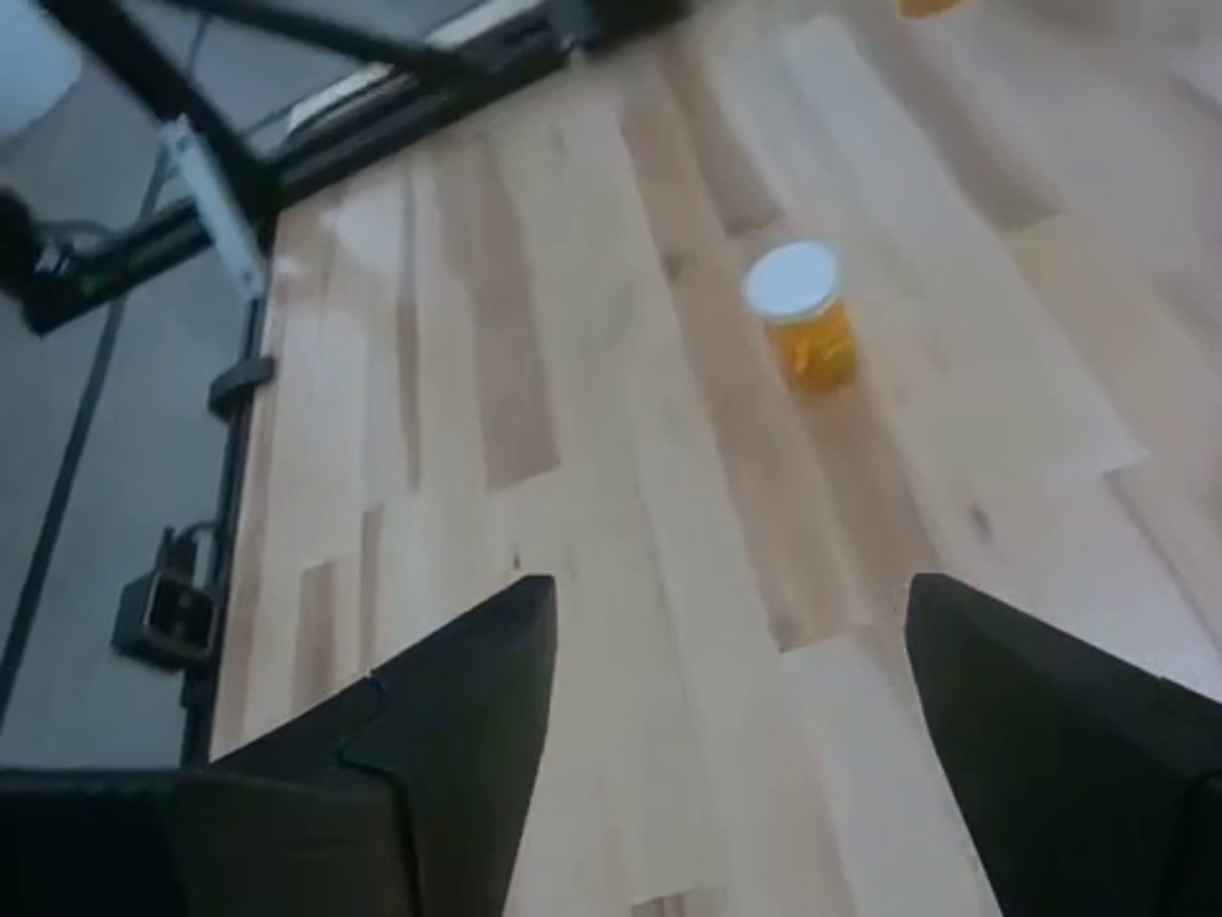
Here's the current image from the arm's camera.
How much is the width of the white cap?
approx. 4.5 cm

the depth at the white cap?
approx. 38.2 cm

